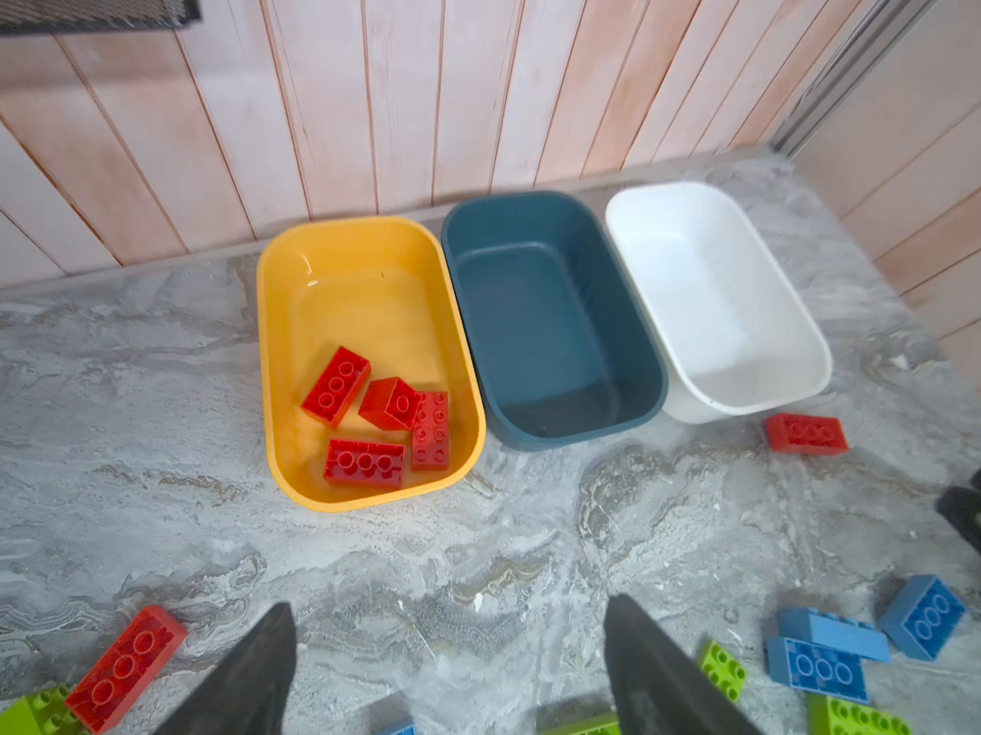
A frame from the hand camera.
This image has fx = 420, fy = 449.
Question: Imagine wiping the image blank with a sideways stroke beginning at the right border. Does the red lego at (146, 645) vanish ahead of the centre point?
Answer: No.

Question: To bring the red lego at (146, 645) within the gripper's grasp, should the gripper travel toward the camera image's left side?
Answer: Yes.

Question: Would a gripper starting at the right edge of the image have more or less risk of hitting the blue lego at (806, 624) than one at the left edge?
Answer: More.

